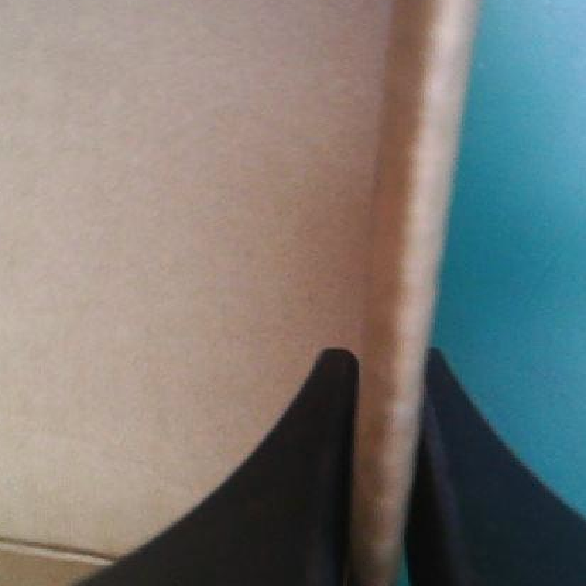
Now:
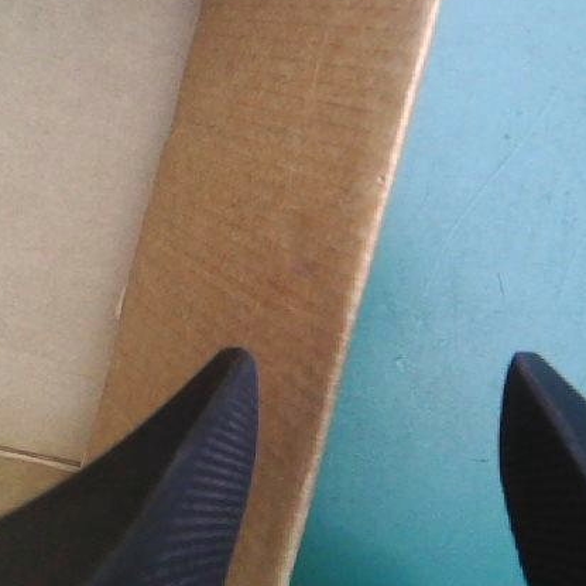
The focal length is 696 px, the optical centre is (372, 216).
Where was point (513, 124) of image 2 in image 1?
out of view
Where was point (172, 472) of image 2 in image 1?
on the gripper
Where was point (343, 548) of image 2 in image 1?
out of view
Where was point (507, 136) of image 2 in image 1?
out of view
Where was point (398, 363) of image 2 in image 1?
hidden
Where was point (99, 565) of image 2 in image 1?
on the gripper
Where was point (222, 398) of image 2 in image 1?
on the gripper
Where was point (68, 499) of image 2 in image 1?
on the gripper
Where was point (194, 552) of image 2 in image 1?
on the gripper
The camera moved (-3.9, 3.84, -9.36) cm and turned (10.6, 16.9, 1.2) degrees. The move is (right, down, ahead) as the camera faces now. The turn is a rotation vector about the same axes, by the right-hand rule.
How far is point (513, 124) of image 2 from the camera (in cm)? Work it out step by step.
In image 1: out of view, so can't triangulate
Depth by eye ≈ 25.4 cm
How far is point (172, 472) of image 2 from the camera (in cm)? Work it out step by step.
In image 1: it moves with the camera, so can't triangulate
Depth by eye ≈ 8.0 cm
